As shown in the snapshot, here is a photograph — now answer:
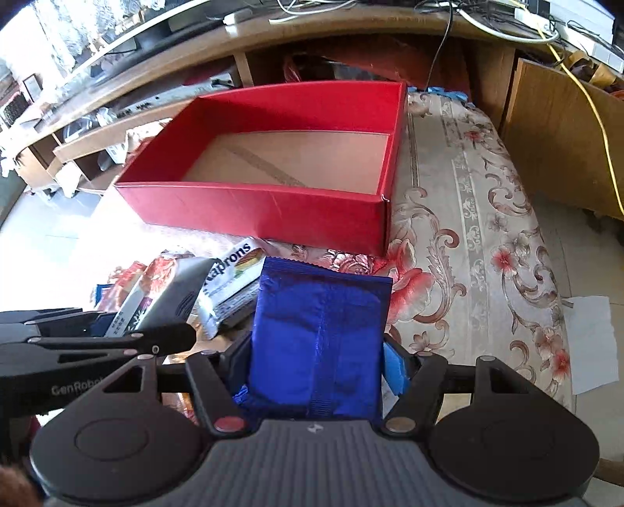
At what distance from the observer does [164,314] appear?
159 mm

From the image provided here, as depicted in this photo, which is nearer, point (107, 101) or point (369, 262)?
point (369, 262)

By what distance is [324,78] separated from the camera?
42.1cm

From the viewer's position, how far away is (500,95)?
347 millimetres

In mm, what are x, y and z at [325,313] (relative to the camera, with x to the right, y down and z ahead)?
(5, 19, 130)

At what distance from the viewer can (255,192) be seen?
0.20m

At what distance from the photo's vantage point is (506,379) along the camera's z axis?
0.07 metres

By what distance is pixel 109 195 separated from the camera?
362mm

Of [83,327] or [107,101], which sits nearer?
[83,327]

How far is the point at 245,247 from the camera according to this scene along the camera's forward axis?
240 millimetres

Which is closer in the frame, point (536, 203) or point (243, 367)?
point (243, 367)

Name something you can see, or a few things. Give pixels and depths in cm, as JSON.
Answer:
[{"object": "blue pouch", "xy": [318, 343], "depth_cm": 12.3}, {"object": "empty red box", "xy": [254, 210], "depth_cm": 22.0}]

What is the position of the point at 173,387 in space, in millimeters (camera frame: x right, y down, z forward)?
(-46, 37, 81)

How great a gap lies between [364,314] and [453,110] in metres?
0.33

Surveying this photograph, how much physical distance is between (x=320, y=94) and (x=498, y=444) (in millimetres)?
339

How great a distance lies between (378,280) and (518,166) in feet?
1.31

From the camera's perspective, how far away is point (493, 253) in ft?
0.70

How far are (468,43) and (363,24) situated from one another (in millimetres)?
303
